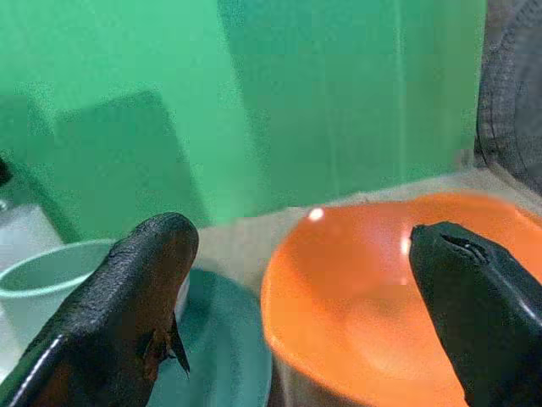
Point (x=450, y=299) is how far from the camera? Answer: around 8.1 cm
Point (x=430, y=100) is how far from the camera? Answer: around 38.7 cm
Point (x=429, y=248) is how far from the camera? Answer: around 8.9 cm
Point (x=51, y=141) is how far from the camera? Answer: around 38.7 cm
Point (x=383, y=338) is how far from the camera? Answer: around 24.2 cm
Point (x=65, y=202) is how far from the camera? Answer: around 42.4 cm
